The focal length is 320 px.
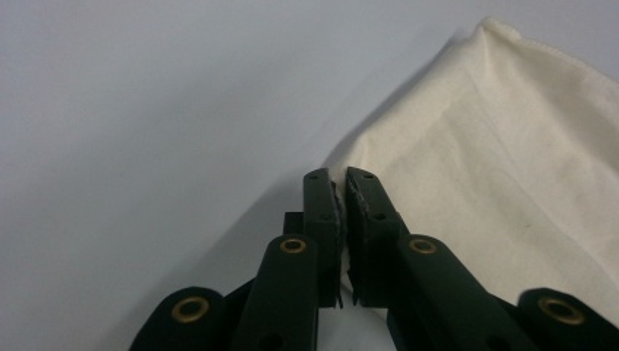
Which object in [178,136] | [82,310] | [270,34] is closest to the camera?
[82,310]

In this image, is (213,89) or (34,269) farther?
(213,89)

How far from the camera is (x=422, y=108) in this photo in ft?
0.44

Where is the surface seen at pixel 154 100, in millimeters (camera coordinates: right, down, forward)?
(-59, -28, 119)

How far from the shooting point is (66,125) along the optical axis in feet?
0.36

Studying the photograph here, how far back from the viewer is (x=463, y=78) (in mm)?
150

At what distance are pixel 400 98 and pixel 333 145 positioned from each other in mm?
37

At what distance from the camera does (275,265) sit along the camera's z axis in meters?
0.07

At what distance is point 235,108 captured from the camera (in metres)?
0.12

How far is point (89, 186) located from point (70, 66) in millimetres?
51

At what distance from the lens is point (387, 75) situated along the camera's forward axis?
0.475ft

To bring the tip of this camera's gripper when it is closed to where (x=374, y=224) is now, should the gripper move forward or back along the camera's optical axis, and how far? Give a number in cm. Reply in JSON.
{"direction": "back", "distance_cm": 3.8}

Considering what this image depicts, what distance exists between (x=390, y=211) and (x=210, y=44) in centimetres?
10.5

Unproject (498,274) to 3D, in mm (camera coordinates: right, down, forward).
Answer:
(66, 34, 110)

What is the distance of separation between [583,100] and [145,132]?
0.20 metres

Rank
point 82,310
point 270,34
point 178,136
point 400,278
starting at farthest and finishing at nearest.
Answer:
point 270,34, point 178,136, point 82,310, point 400,278

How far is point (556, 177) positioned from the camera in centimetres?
14.1

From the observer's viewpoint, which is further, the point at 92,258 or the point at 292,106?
the point at 292,106

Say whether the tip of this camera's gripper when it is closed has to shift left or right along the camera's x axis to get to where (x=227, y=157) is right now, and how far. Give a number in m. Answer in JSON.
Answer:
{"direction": "left", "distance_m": 0.040}

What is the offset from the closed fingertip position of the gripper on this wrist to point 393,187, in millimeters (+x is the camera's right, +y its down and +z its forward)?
(21, -3, 1)

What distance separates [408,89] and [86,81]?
12.7 cm

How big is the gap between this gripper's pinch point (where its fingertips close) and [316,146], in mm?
22

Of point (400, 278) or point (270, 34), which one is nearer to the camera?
point (400, 278)

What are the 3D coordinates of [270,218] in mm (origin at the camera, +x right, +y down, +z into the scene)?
(-13, 15, 109)

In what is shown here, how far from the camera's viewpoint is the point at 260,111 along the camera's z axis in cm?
12.5

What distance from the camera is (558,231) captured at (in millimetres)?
123

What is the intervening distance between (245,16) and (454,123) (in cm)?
10.5
